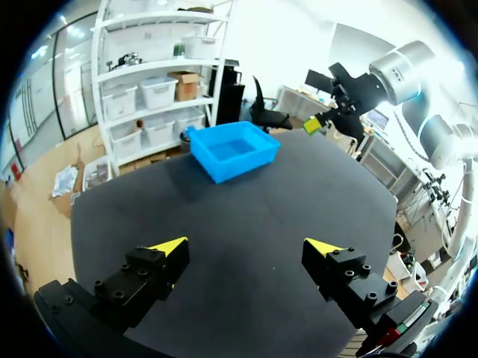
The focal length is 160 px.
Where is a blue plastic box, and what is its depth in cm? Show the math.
Position in the image: (229, 149)
Opposite edges: (194, 156), (278, 147)
Size in pixels = √((278 − 194)² + (156 − 147)²) = 84 px
Physical size ≈ 25.0 cm
Depth = focal length × physical size ÷ size in pixels = 160 × 25.0 ÷ 84 = 47.6 cm
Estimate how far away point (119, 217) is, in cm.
26.0
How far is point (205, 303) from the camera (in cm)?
20.1
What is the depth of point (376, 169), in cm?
224.3
